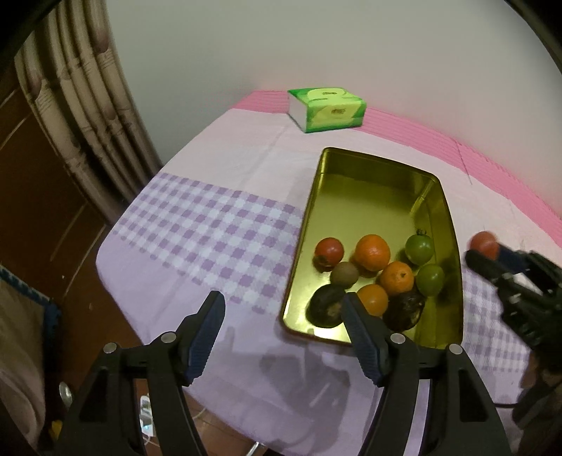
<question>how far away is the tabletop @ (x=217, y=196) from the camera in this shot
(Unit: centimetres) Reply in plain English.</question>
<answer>Approximately 29 centimetres.</answer>
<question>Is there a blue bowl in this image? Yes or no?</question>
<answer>no</answer>
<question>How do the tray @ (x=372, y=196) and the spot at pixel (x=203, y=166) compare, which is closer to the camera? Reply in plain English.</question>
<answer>That's the tray @ (x=372, y=196).</answer>
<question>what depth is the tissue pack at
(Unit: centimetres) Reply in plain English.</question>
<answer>33 centimetres.</answer>
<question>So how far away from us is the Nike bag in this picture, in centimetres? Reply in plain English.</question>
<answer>The camera can't see the Nike bag from here.</answer>
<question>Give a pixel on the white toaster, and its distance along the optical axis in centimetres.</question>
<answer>There isn't a white toaster in this view.</answer>
